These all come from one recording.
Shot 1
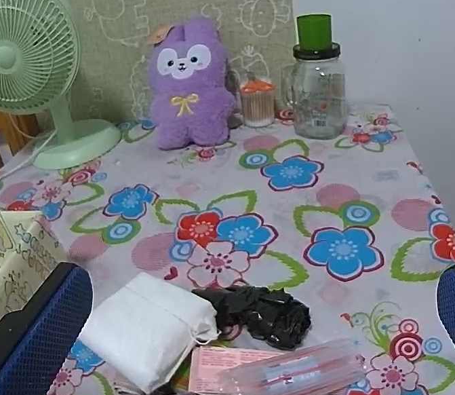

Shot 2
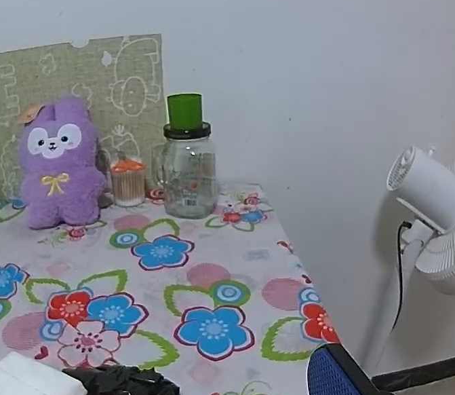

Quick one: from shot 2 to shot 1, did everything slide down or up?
up
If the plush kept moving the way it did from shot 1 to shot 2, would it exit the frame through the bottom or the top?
the bottom
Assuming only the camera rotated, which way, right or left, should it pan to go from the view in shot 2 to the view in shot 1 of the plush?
left
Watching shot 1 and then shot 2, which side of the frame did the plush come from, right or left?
right
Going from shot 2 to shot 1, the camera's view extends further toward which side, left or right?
left
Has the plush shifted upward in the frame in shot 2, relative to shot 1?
no
